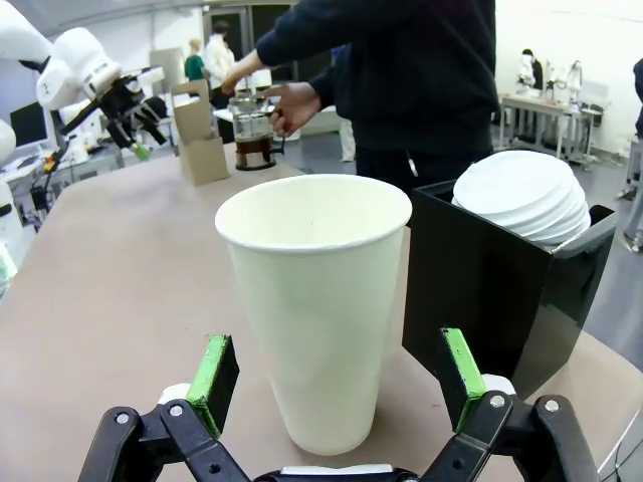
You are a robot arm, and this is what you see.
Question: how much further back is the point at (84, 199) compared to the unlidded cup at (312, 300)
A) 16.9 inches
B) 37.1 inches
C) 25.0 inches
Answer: C

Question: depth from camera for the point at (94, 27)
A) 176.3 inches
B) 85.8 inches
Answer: A

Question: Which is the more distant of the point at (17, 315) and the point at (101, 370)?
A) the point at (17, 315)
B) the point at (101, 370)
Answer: A

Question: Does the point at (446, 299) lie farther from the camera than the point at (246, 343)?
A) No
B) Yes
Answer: A

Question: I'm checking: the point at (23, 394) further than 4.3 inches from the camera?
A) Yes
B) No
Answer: A

